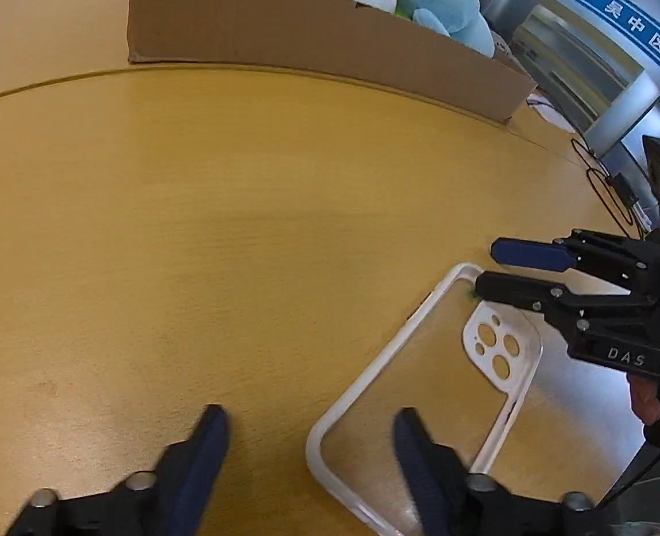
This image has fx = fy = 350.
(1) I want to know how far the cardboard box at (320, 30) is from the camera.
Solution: 252 millimetres
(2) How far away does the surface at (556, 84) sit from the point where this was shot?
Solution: 739 millimetres
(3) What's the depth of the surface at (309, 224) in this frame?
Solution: 195 millimetres
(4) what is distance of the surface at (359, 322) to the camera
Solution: 172 millimetres
